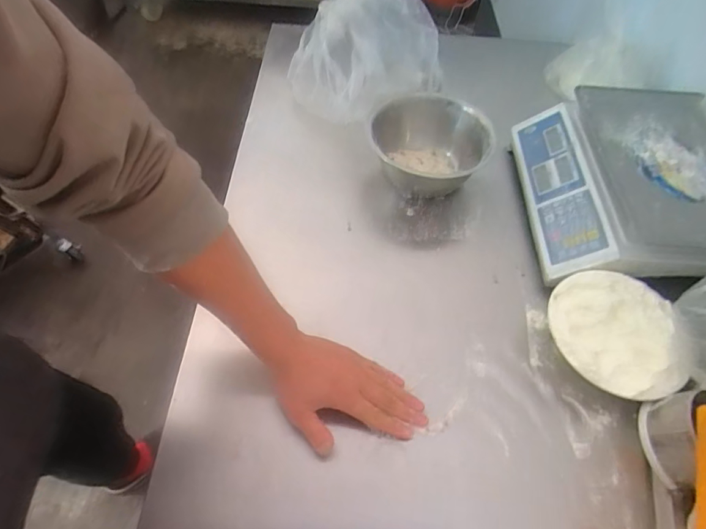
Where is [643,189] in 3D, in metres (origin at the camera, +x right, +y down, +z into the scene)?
(0.403, -0.104, 0.616)

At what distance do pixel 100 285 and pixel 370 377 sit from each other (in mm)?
1352

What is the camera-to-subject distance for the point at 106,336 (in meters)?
1.52

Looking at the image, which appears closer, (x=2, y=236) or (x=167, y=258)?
(x=167, y=258)

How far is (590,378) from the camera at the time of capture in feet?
1.71

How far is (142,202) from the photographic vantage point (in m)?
0.38

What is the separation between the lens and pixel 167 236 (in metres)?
0.40

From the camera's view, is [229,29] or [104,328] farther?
[229,29]

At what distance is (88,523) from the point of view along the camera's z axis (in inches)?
46.88

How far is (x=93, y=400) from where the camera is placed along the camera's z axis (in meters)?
0.83

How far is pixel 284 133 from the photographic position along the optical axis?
35.46 inches

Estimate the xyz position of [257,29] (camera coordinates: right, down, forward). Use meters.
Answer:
(-0.517, -1.276, 2.465)

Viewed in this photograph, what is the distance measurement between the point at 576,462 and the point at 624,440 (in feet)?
0.23

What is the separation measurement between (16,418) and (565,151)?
33.62 inches

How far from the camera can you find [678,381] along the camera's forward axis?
0.51 meters

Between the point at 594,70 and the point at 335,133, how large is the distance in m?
0.61

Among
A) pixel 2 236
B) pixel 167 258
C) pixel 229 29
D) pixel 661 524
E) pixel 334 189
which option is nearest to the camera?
pixel 167 258

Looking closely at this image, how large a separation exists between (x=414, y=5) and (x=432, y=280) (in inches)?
21.22

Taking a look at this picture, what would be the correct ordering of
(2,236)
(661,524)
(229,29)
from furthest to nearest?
(229,29), (2,236), (661,524)

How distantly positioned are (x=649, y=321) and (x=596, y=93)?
386 millimetres

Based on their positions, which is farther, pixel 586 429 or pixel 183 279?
pixel 586 429

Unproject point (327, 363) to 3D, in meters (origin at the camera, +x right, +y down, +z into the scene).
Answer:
(-0.029, 0.116, 0.538)

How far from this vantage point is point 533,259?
2.215 feet
